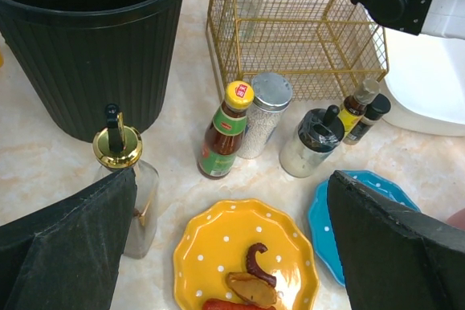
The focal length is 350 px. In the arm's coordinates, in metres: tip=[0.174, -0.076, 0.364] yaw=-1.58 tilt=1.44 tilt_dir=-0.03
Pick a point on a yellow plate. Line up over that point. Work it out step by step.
Yellow plate: pixel (238, 224)
Going straight down, the gripper lands at: (180, 294)
Error right in the image ≈ 0.077 m
Error up in the image ≈ 0.096 m
Image right, in the arm's axes = (cos(yaw), sin(yaw)) = (cos(-1.58), sin(-1.58)) = (-0.009, -1.000)
Image up, in the arm's axes = (-sin(yaw), cos(yaw)) = (1.000, -0.009)
Move = error right * image right + error up * image up = 0.077 * (-0.009, -1.000) + 0.096 * (1.000, -0.009) = (0.095, -0.078) m
Goal = tip + move = (0.174, -0.076) + (0.095, -0.078) = (0.269, -0.154) m
Length of the move = sqrt(0.095^2 + (-0.078)^2) = 0.123 m
Lined up to begin with (within 0.02 m)? 0.123 >= 0.02, so no
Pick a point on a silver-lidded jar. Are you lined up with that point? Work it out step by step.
Silver-lidded jar: pixel (273, 89)
Going straight down, the gripper lands at: (180, 294)
Error right in the image ≈ 0.097 m
Error up in the image ≈ 0.231 m
Image right, in the arm's axes = (cos(yaw), sin(yaw)) = (cos(-1.58), sin(-1.58)) = (-0.009, -1.000)
Image up, in the arm's axes = (-sin(yaw), cos(yaw)) = (1.000, -0.009)
Move = error right * image right + error up * image up = 0.097 * (-0.009, -1.000) + 0.231 * (1.000, -0.009) = (0.230, -0.099) m
Goal = tip + move = (0.174, -0.076) + (0.230, -0.099) = (0.404, -0.175) m
Length of the move = sqrt(0.230^2 + (-0.099)^2) = 0.250 m
Lined up (within 0.02 m)? 0.250 >= 0.02, so no
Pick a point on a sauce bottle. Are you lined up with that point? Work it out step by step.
Sauce bottle: pixel (223, 137)
Going straight down, the gripper lands at: (180, 294)
Error right in the image ≈ 0.036 m
Error up in the image ≈ 0.168 m
Image right, in the arm's axes = (cos(yaw), sin(yaw)) = (cos(-1.58), sin(-1.58)) = (-0.009, -1.000)
Image up, in the arm's axes = (-sin(yaw), cos(yaw)) = (1.000, -0.009)
Move = error right * image right + error up * image up = 0.036 * (-0.009, -1.000) + 0.168 * (1.000, -0.009) = (0.168, -0.038) m
Goal = tip + move = (0.174, -0.076) + (0.168, -0.038) = (0.342, -0.114) m
Length of the move = sqrt(0.168^2 + (-0.038)^2) = 0.172 m
Lined up (within 0.02 m)? 0.172 >= 0.02, so no
